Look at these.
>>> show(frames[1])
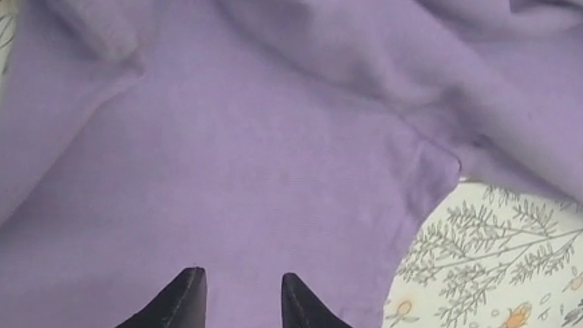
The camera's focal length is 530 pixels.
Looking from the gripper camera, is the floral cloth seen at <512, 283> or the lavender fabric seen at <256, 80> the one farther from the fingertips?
floral cloth
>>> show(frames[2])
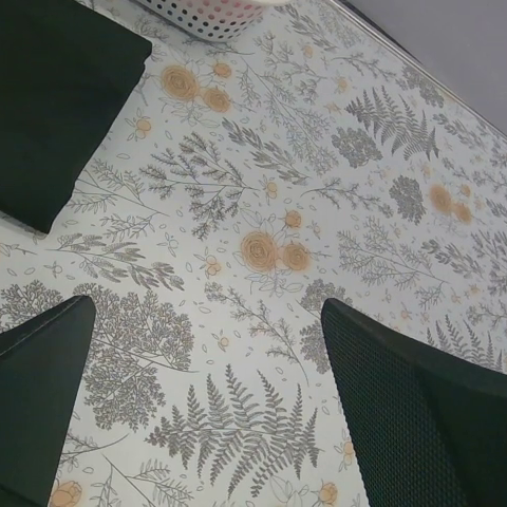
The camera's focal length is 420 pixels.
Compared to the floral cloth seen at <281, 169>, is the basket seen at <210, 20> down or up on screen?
up
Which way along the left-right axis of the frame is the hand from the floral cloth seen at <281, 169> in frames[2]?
left
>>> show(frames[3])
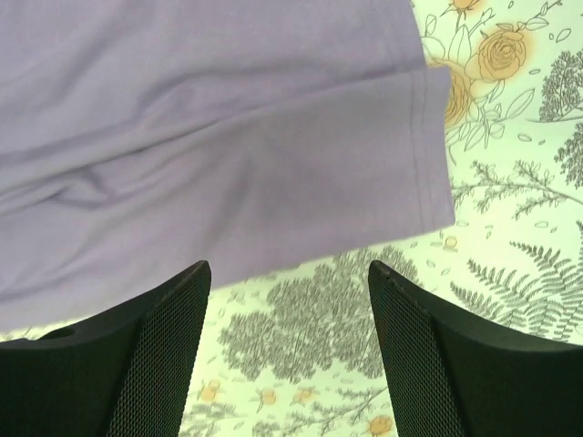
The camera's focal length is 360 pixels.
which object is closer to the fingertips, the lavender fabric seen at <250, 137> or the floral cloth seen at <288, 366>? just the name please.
lavender fabric
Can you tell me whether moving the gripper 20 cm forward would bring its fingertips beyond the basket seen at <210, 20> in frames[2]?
No.
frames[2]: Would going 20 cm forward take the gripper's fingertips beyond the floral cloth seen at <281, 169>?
No.
